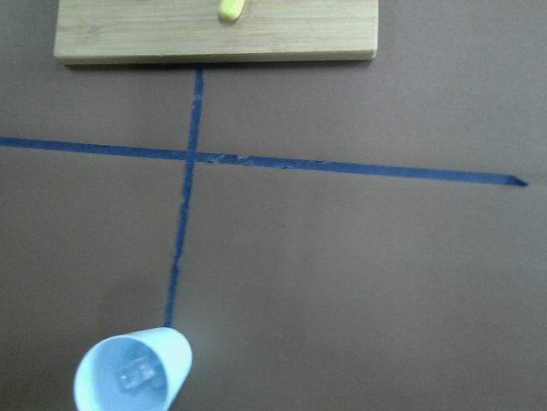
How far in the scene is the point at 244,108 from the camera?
1.306 feet

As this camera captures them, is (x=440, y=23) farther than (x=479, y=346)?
Yes

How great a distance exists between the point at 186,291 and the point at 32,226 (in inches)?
6.99

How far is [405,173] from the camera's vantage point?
14.76 inches

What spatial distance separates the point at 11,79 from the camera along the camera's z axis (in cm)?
42.8

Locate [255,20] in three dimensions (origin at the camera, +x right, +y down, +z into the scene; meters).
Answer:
(-0.019, -0.180, 0.388)

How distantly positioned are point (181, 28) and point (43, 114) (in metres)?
0.175

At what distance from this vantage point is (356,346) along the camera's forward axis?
365 mm

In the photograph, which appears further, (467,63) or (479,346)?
(467,63)

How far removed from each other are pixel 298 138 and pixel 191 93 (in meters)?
0.120

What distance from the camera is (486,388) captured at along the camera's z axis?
349mm

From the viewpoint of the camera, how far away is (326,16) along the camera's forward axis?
0.381 metres

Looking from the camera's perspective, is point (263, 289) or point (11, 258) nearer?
point (263, 289)

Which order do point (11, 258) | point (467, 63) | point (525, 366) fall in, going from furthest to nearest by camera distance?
point (11, 258) > point (467, 63) > point (525, 366)

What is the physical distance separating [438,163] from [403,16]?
0.494 ft

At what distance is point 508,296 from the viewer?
35.5 centimetres

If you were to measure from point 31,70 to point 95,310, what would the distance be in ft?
0.874

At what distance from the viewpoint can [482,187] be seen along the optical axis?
367mm

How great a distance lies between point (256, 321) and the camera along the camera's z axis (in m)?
0.376

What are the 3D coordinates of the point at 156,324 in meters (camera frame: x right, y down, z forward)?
(-0.115, 0.118, 0.386)

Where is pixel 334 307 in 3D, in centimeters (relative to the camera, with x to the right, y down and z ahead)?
(5.6, 9.7, 37.0)

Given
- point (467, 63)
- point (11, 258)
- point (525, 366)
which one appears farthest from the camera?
point (11, 258)

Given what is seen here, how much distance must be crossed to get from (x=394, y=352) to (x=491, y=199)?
0.167 metres
